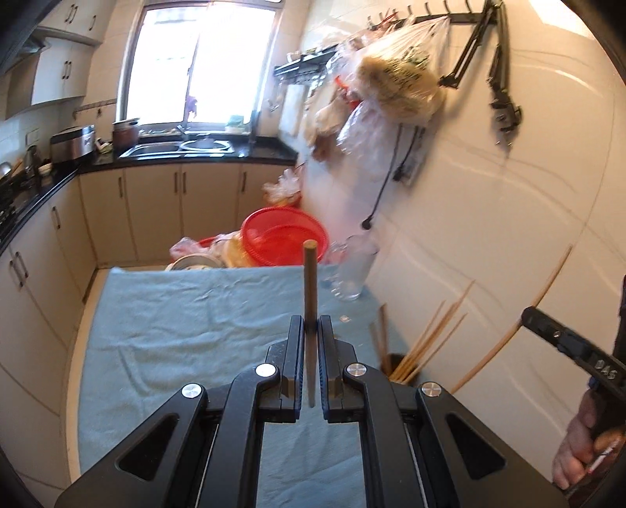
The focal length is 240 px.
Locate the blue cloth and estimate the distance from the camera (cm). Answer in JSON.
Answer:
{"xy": [187, 332], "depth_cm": 41.7}

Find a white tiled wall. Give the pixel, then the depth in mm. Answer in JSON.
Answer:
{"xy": [488, 234], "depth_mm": 422}

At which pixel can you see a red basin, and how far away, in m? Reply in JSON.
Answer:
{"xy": [283, 238], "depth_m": 1.038}

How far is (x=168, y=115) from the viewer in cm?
138.5

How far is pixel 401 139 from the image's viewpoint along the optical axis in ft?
2.026

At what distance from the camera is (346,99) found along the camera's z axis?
2.321 ft

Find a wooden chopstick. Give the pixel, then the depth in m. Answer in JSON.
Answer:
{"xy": [310, 281], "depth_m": 0.114}

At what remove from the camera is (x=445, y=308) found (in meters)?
0.543

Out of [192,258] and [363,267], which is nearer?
[363,267]

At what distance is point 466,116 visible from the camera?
41.3 cm

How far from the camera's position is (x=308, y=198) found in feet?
4.151

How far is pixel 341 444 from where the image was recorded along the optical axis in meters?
0.310

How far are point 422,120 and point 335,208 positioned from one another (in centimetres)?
58.3

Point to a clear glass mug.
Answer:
(354, 269)

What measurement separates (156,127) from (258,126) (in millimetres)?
848

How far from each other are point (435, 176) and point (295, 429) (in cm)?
64.7

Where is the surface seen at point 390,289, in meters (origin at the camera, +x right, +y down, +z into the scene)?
(0.256, 0.093, 0.742)

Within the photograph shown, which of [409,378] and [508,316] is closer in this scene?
[409,378]

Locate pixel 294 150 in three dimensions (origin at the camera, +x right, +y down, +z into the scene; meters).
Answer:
(-0.102, -0.701, 1.418)

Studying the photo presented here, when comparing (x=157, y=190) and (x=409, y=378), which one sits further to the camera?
(x=157, y=190)

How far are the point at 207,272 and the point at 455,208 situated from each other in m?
0.635

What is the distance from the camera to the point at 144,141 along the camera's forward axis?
1.319 meters

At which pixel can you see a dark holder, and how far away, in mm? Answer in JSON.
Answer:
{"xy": [395, 363], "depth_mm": 374}
